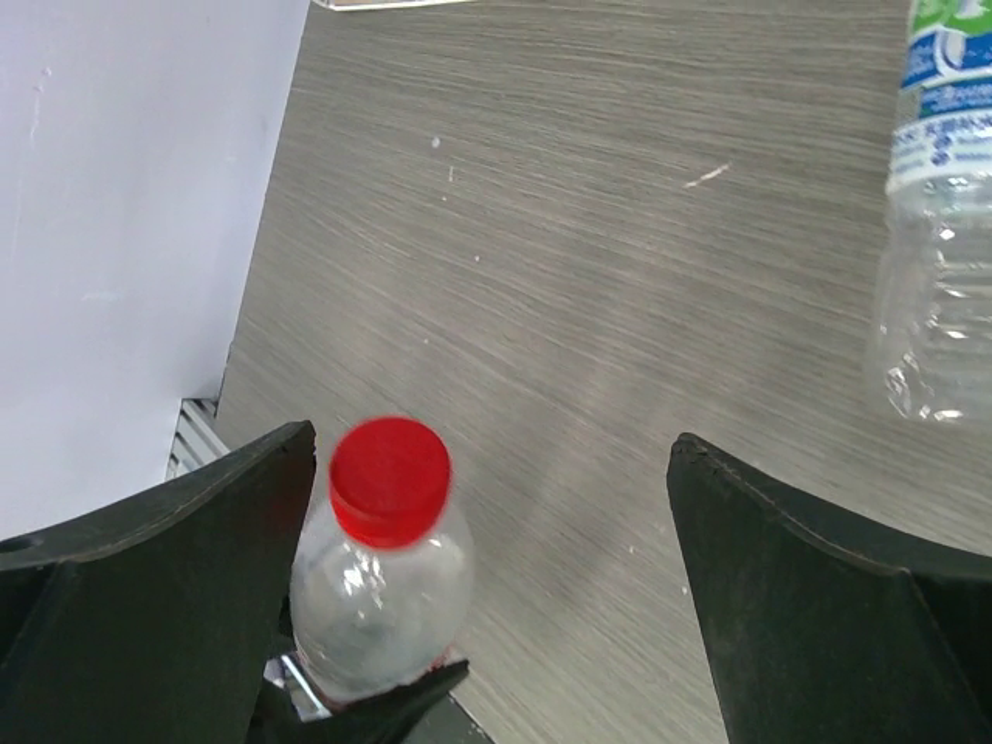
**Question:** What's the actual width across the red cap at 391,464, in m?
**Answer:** 0.029 metres

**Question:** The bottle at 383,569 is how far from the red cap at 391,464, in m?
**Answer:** 0.049 metres

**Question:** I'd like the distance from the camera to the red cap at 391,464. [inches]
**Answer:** 6.0 inches

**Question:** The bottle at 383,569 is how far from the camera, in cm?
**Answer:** 18.5 centimetres

